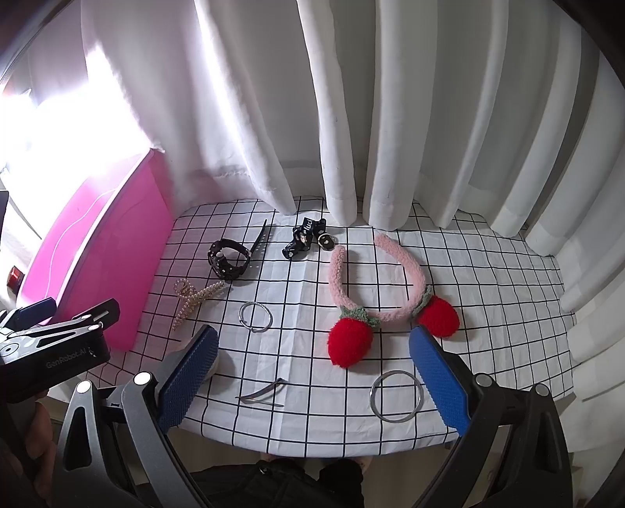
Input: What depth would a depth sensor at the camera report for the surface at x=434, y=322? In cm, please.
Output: 29 cm.
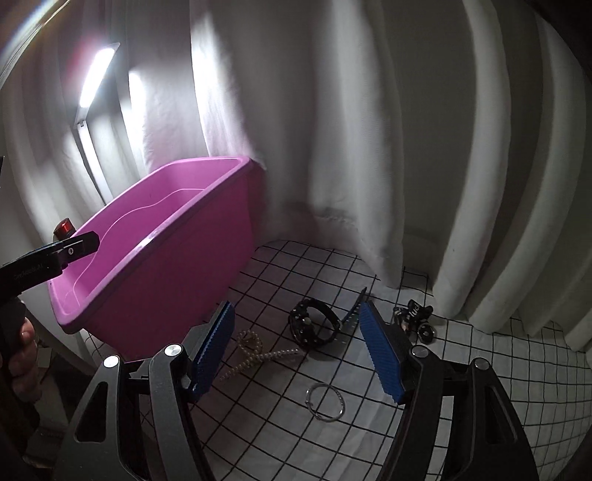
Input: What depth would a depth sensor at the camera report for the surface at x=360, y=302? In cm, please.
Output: 34 cm.
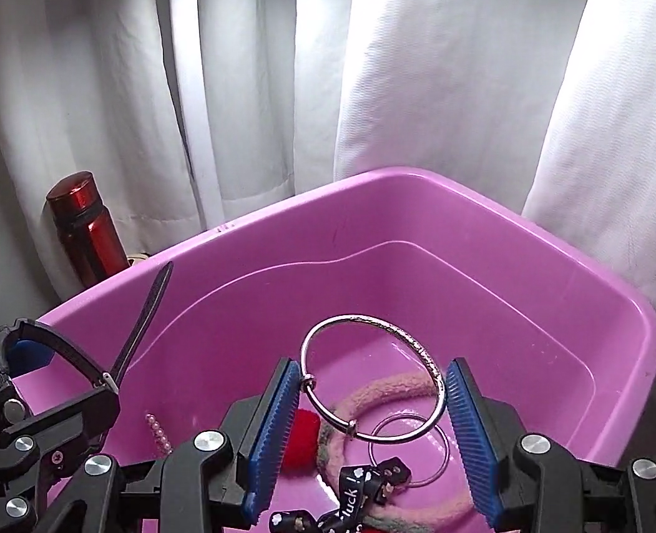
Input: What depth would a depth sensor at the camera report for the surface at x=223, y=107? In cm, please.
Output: 43 cm.
